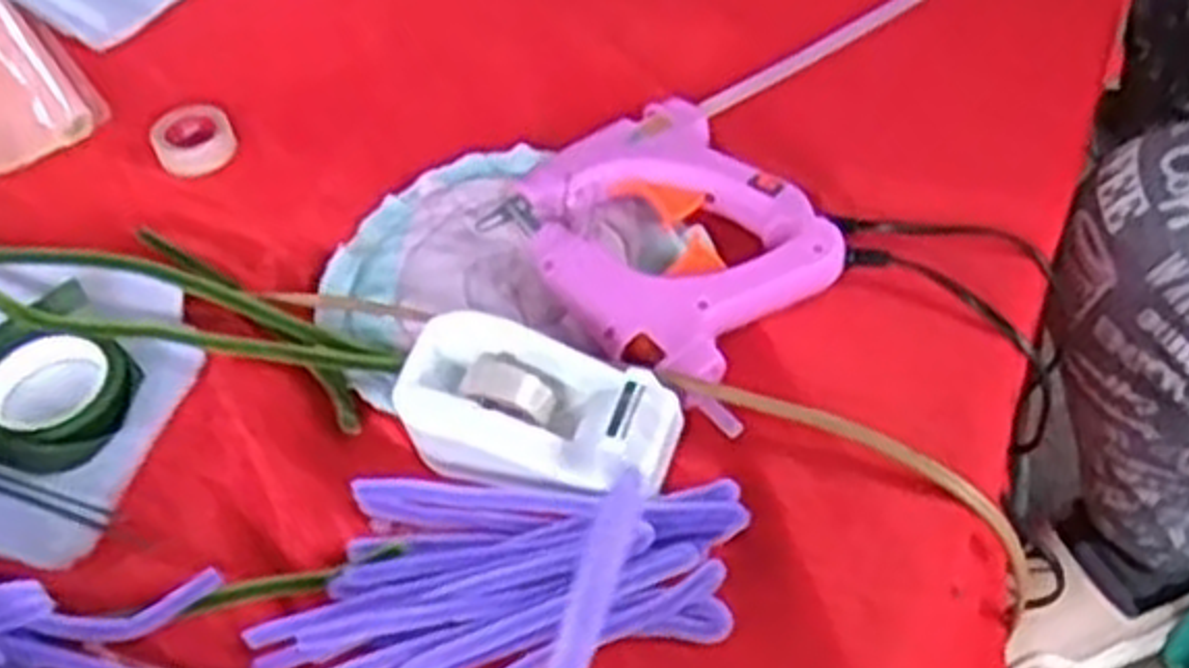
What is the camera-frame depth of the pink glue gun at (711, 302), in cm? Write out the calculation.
Edge pixels: (535, 167), (722, 381)
Physical span across the view ~ 12.2 cm
Apparent span = sqrt((722 - 535)**2 + (381 - 167)**2) = 284 px
Focal length ~ 1380 px
Depth = focal length * physical span / apparent span = 1380 * 12.2 / 284 = 59.3 cm
